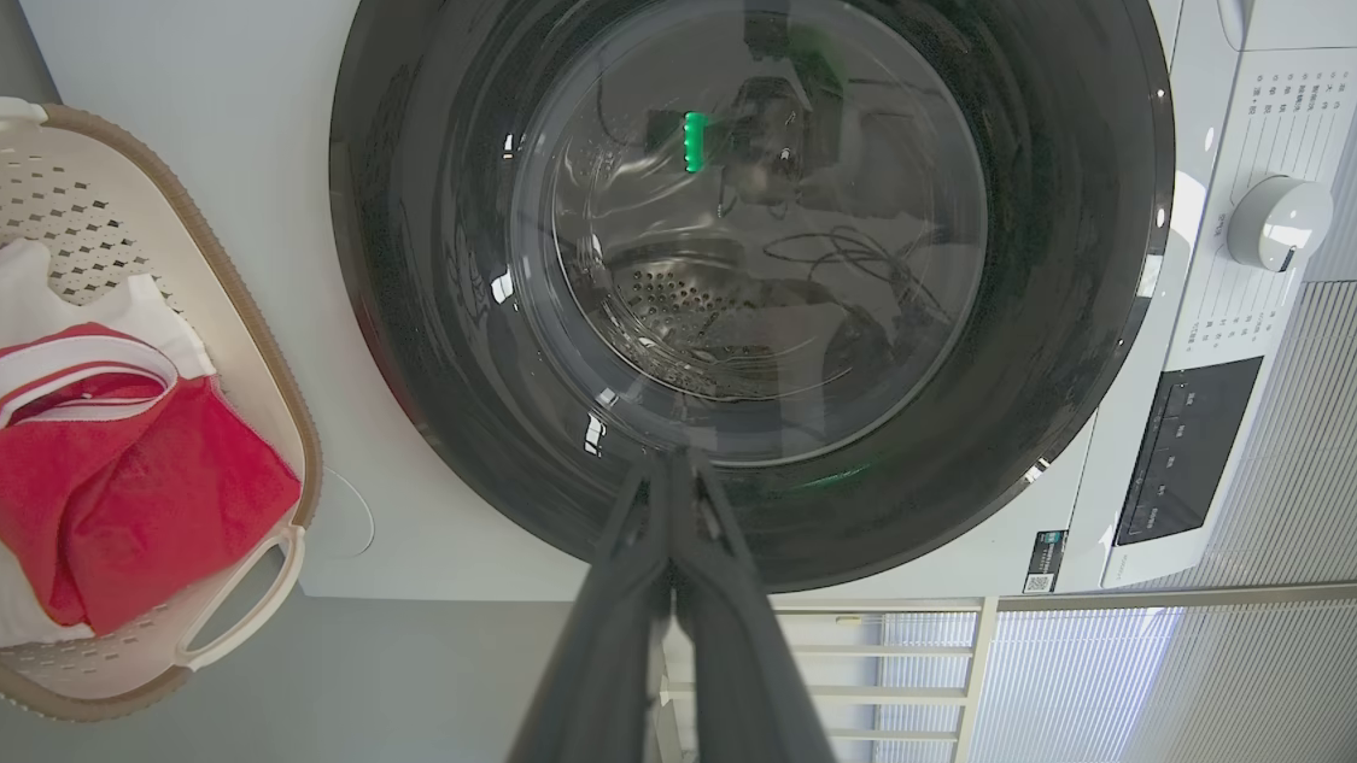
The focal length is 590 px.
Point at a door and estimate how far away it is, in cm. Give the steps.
Position in the image: (437, 303)
Edge pixels: (358, 265), (1145, 265)
Size in the image = 1145 − 358 = 787 px
Actual size ≈ 42.5 cm
Depth = focal length × actual size / size in the image = 590 × 42.5 / 787 = 31.9 cm
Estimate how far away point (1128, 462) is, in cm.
38.7
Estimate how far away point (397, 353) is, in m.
0.360
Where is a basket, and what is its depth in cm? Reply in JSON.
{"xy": [256, 303], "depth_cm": 39.6}
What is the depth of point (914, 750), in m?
1.489
